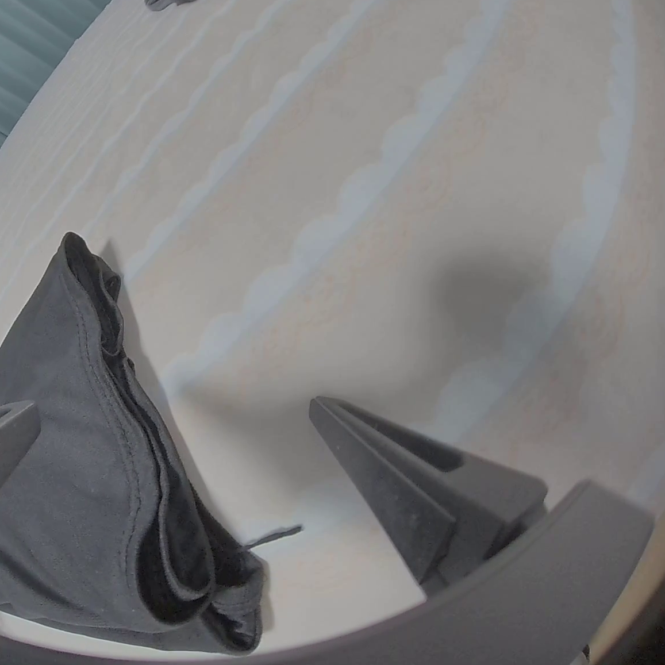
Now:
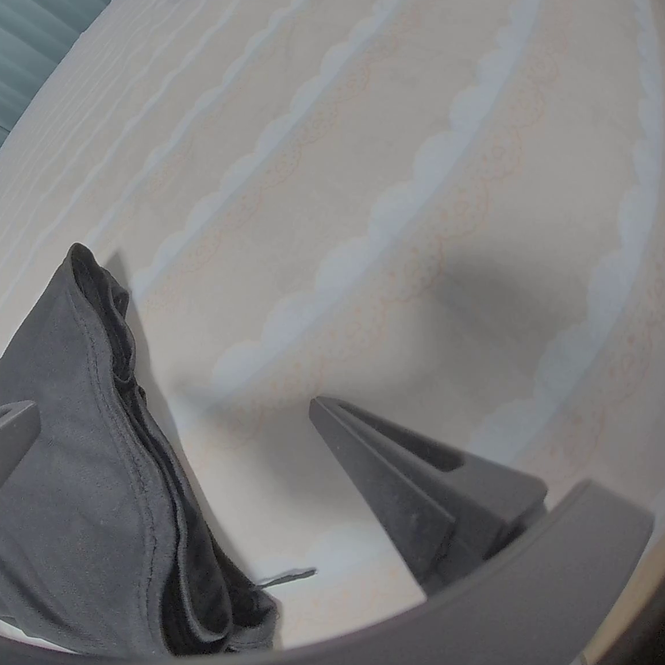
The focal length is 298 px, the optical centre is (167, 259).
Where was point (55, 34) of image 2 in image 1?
[52, 39]
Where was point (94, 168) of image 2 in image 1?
[77, 181]
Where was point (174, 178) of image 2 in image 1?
[140, 196]
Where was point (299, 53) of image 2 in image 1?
[254, 78]
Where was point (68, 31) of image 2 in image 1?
[63, 37]
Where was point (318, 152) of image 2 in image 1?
[255, 177]
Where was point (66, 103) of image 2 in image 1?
[58, 113]
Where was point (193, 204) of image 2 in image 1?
[153, 221]
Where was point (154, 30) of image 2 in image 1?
[138, 45]
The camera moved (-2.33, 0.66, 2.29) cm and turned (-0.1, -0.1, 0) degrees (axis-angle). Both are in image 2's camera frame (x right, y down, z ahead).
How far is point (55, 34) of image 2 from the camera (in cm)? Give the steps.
Match in image 1: (52, 39)
Lens distortion: too large to triangulate
Estimated depth ≈ 112.6 cm
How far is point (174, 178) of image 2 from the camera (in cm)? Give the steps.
Match in image 1: (140, 196)
Lens distortion: small
Corrected for the turn = (140, 196) rotated by (0.1, 0.1, 0) degrees = (141, 195)
Shift in x = 141 − 174 = -33 px
Pixels from centre = 141 − 167 = -26 px
Depth = (focal length × move right − pixels from centre × move ahead) / shift = (298 × (-2.33) − (-26) × 2.29) / (-33) = (-694.34 − (-59.54)) / (-33) = -634.8 / (-33) = 19.2 cm
